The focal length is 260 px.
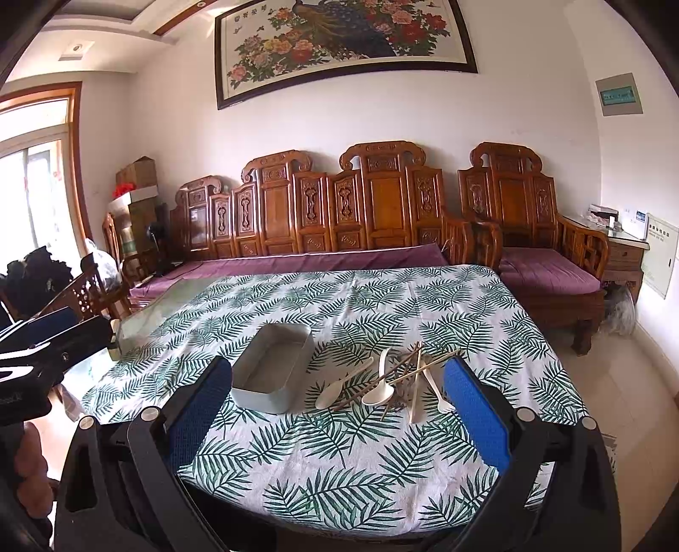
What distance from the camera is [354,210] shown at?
1.54 m

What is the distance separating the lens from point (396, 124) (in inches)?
53.30

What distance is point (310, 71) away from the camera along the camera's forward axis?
4.176 ft

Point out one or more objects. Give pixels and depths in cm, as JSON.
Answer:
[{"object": "empty grey rectangular tin", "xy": [273, 373], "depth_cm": 50.6}, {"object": "leaf-patterned tablecloth", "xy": [323, 463], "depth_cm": 31.2}]

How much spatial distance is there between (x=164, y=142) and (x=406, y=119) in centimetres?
200.0

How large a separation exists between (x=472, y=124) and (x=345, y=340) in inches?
60.45

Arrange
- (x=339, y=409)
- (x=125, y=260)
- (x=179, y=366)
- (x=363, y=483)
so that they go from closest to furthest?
(x=363, y=483) → (x=339, y=409) → (x=179, y=366) → (x=125, y=260)

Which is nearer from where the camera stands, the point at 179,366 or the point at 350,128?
the point at 179,366

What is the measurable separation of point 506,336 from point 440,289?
0.924 ft

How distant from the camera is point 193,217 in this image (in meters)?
1.82

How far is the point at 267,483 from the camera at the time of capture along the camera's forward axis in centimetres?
28.1

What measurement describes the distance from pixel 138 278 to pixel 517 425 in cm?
216.1

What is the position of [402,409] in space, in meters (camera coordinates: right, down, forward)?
(0.105, 0.202, 0.389)

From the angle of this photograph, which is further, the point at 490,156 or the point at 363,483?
the point at 490,156

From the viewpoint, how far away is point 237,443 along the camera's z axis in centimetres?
34.7

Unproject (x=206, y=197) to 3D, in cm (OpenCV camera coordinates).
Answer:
(-101.6, -68.8, 174.9)

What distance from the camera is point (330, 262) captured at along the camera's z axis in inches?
55.25

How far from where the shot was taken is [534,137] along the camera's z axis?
113.7cm
